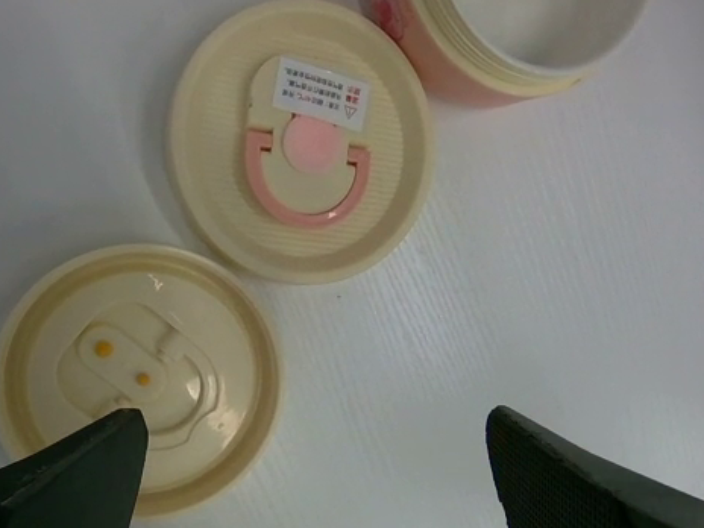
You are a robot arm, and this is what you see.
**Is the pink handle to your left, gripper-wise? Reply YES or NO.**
YES

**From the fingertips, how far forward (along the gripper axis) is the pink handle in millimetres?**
About 136 mm, forward only.

